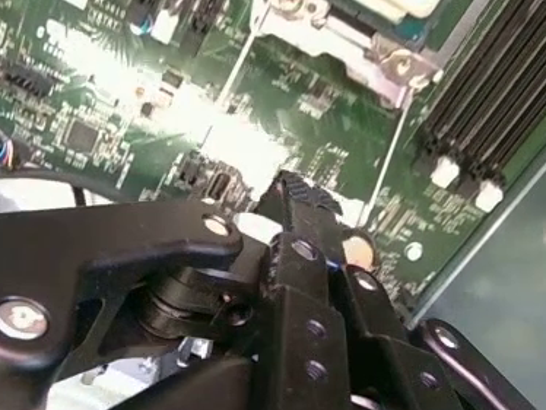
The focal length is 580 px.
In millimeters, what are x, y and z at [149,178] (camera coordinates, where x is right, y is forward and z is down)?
(-52, 244, -11)

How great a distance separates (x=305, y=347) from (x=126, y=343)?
3.6 cm

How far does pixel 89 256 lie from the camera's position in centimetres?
8.7

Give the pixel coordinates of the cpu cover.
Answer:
(348,32)

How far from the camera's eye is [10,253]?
0.077m

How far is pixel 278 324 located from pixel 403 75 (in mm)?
150

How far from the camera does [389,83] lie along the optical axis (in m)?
0.211

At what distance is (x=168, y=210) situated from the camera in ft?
0.376

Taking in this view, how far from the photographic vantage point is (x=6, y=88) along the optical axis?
22.9 centimetres

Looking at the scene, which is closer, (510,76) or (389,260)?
(510,76)

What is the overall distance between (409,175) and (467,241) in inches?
1.61

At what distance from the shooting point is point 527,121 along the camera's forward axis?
0.731 feet

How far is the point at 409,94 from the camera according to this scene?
0.217 m

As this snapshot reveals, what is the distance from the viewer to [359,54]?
21.1cm

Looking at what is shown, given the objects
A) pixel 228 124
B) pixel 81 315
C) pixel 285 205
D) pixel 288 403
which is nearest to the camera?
pixel 288 403

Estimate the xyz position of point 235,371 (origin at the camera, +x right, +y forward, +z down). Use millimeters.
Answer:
(-5, 81, 24)

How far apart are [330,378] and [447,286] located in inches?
7.17

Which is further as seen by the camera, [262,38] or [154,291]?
[262,38]
